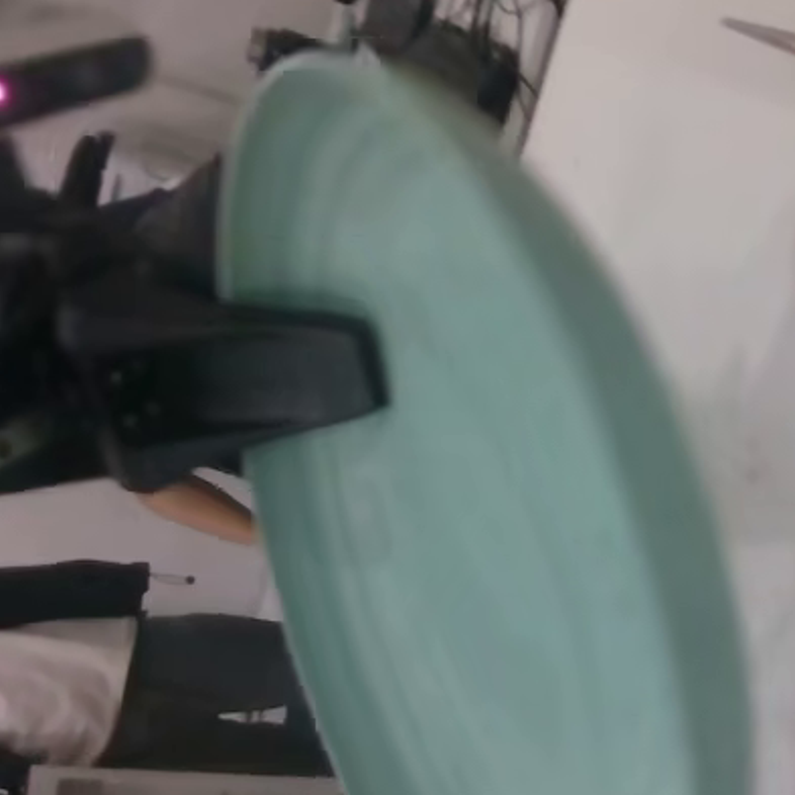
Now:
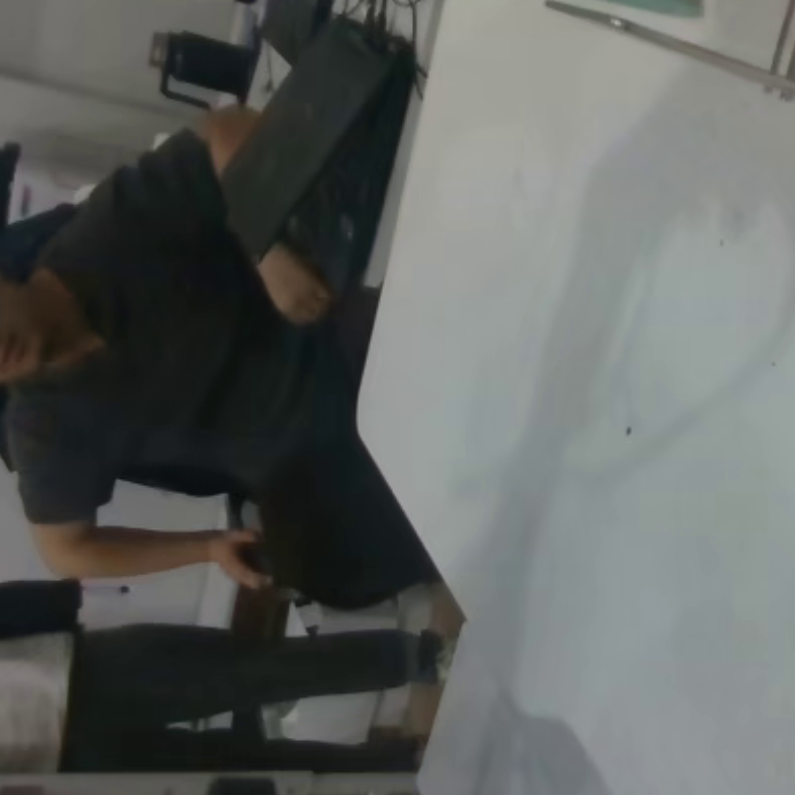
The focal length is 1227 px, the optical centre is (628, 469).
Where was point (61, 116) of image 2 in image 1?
[157, 106]
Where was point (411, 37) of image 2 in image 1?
[516, 46]
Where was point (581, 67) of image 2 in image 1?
[719, 87]
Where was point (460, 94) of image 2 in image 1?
[579, 107]
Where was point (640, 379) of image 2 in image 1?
[770, 422]
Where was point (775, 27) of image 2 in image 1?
out of view
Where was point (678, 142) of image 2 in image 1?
out of view
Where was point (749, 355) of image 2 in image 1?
out of view
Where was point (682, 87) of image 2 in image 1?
out of view
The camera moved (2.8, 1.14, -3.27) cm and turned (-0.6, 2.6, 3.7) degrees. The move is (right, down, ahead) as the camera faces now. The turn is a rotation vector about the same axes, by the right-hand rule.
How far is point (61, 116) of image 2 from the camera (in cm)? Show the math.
Same point in image 1: (157, 106)
Lens distortion: small
Corrected for the turn = (157, 106) rotated by (0.6, -2.6, -3.7) degrees = (67, 119)
Disparity in x = 67 - 61 = 6 px, too small to triangulate
Depth by eye ~ 398.9 cm
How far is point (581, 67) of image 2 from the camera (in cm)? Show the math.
Same point in image 1: (719, 87)
Lens distortion: small
Corrected for the turn = (719, 87) rotated by (0.6, -2.6, -3.7) degrees = (638, 70)
Disparity in x = 638 - 581 = 57 px
Pixels from centre = 638 - 628 = 10 px
Depth = (focal length * move right - pixels from centre * move ahead) / disparity = (1227 * 2.8 - 10 * (-3.27)) / 57 = (3435.6 - (-32.7)) / 57 = 3468.3 / 57 = 60.8 cm
